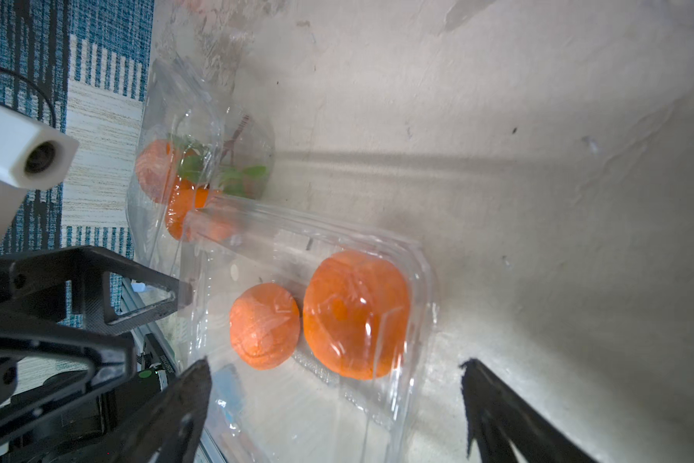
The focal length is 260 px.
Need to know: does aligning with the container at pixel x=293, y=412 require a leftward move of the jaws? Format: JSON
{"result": true}
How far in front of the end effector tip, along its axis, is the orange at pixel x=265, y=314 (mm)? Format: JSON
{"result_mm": 81}
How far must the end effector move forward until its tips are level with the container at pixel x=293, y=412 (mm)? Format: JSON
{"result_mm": 68}
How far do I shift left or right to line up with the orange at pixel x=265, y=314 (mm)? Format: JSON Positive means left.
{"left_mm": 53}
